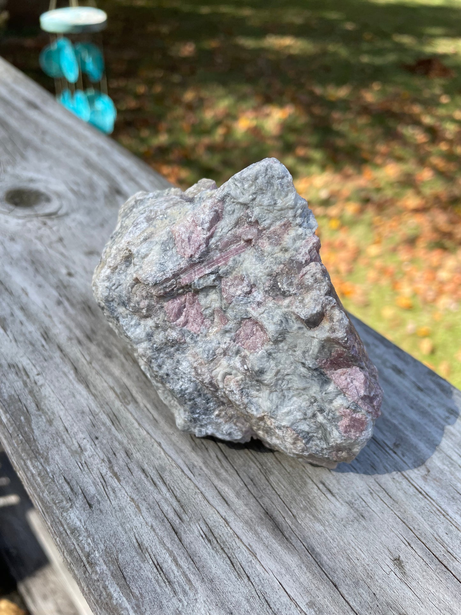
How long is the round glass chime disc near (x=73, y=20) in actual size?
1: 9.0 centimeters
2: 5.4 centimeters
1
